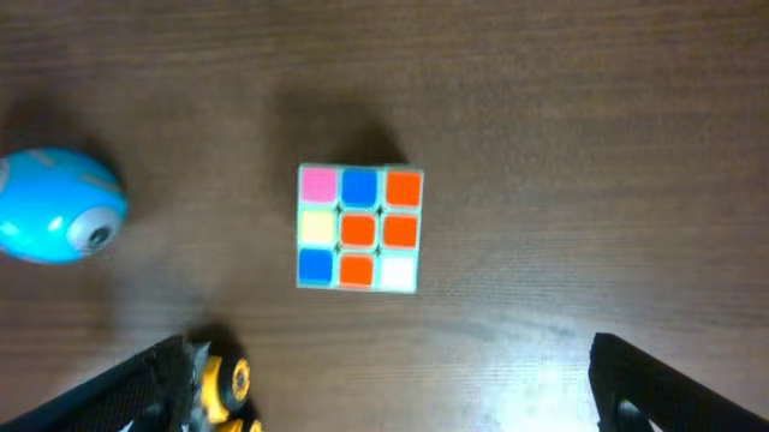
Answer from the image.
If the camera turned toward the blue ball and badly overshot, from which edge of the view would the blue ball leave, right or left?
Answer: Right
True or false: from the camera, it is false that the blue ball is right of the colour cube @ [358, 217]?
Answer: True
